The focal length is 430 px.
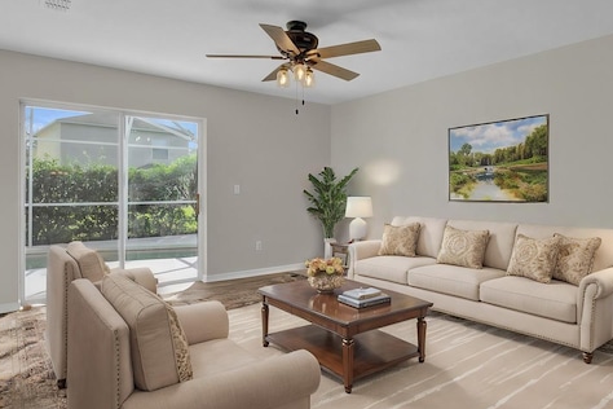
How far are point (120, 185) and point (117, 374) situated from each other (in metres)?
4.17

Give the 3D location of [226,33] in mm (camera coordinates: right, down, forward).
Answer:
(-703, -1531, 3823)

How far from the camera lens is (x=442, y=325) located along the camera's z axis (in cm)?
391

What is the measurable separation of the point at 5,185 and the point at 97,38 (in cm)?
180

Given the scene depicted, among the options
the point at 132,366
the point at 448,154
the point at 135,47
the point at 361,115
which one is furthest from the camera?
the point at 361,115

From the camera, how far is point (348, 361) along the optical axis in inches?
106

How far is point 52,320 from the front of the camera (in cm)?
302

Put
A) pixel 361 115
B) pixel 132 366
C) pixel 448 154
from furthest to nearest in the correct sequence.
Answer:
pixel 361 115, pixel 448 154, pixel 132 366

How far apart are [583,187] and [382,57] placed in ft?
7.74

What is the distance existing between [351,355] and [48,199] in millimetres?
3890

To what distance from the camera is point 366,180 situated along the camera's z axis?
6.34 m

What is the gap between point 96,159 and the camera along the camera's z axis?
5.11m

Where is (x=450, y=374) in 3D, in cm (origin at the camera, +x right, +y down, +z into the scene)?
(98, 115, 289)

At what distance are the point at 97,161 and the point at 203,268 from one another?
187 cm

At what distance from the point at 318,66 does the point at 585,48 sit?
2.56 m

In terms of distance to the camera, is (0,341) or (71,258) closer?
(71,258)

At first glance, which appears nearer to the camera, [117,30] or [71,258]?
[71,258]

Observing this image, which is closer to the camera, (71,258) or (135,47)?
(71,258)

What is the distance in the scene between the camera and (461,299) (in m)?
3.86

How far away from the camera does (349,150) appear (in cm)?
662

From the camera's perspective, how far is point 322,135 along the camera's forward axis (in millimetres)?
6894

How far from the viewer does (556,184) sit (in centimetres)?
411

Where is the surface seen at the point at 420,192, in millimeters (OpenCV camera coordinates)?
(1496, -161, 5489)
